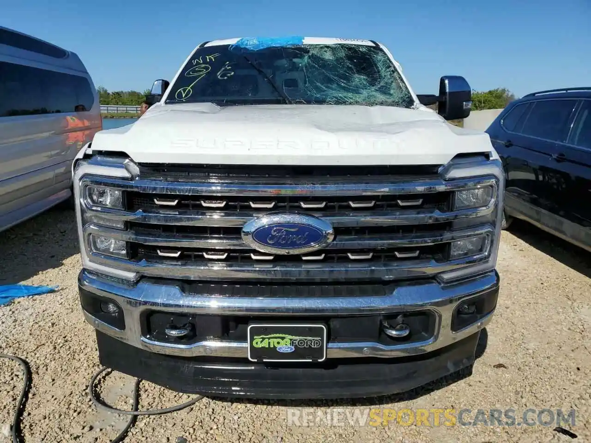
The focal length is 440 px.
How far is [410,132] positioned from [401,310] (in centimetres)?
82

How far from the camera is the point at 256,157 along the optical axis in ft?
6.31

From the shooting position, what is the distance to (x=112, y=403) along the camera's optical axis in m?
2.50

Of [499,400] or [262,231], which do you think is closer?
[262,231]

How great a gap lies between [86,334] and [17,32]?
161 inches

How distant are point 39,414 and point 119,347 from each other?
0.66 meters

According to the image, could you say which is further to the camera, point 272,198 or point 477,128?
point 477,128

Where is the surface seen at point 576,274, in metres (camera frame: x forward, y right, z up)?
(4.57, 2.90, -0.55)

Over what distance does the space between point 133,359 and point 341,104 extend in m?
2.03

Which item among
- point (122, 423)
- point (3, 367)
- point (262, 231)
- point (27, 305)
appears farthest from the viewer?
point (27, 305)

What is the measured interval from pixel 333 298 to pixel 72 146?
5707mm

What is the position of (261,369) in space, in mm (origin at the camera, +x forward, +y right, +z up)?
(2131, -165, -711)

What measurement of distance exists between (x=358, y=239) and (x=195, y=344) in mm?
903

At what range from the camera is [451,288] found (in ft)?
6.89

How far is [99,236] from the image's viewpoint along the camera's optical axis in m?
2.14

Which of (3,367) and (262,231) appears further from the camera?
(3,367)

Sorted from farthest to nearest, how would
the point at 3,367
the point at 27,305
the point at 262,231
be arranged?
the point at 27,305
the point at 3,367
the point at 262,231

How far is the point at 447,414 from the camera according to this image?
2461 mm

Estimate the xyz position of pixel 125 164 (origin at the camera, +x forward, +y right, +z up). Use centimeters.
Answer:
(202, -77, 26)

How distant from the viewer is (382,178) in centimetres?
198

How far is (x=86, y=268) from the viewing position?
2227 mm

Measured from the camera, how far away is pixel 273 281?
202cm

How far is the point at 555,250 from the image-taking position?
5.32 m
